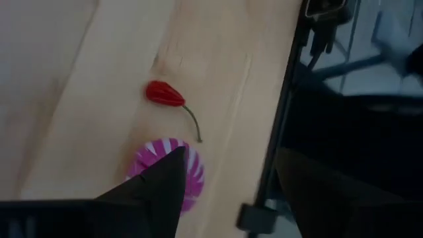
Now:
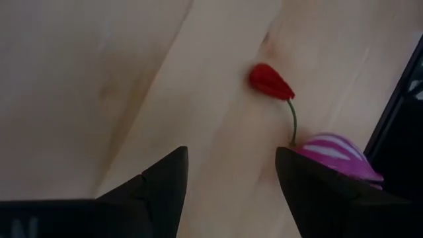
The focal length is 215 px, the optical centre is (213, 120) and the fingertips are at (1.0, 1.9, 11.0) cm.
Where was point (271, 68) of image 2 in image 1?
[163, 82]
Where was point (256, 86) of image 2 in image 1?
[151, 98]
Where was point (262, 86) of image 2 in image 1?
[156, 97]
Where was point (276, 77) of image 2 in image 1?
[168, 89]
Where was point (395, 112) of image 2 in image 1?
[287, 104]
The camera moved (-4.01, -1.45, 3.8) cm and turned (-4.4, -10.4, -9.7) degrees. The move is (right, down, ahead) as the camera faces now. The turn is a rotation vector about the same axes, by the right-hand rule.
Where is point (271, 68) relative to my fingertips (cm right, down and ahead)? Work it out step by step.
Match in image 1: (163, 82)
Lens distortion: small
Without the rotation = (163, 82) rotated by (4.4, 10.4, 9.7) degrees = (211, 61)
Parallax in x = 211 - 271 = -60 px
Pixels from centre = 211 - 213 = -2 px
Depth = (focal length · move right - pixels from centre · move ahead) / parallax = (215 · (-4.01) - (-2) · 3.8) / (-60) = (-862.15 - (-7.6)) / (-60) = -854.55 / (-60) = 14.2 cm
Right of the camera = (x - centre x) · depth / focal length = (271 - 213) · 14.2 / 215 = 3.8 cm
Down from the camera = (y - centre y) · depth / focal length = (68 - 120) · 14.2 / 215 = -3.4 cm
From the fingertips = (right, down, depth) - fingertips = (3.8, -3.4, 14.2) - (1.0, 1.9, 11.0) = (2.8, -5.3, 3.2) cm
Would closing now pinch that exact spot? no
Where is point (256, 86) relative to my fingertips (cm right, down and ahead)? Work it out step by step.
Match in image 1: (151, 98)
Lens distortion: small
Without the rotation = (151, 98) rotated by (4.4, 10.4, 9.7) degrees = (197, 75)
Parallax in x = 197 - 256 = -59 px
Pixels from centre = 197 - 213 = -16 px
Depth = (focal length · move right - pixels from centre · move ahead) / parallax = (215 · (-4.01) - (-16) · 3.8) / (-59) = (-862.15 - (-60.8)) / (-59) = -801.35 / (-59) = 13.6 cm
Right of the camera = (x - centre x) · depth / focal length = (256 - 213) · 13.6 / 215 = 2.7 cm
Down from the camera = (y - centre y) · depth / focal length = (86 - 120) · 13.6 / 215 = -2.2 cm
From the fingertips = (right, down, depth) - fingertips = (2.7, -2.2, 13.6) - (1.0, 1.9, 11.0) = (1.7, -4.1, 2.6) cm
Would closing now pinch that exact spot? no
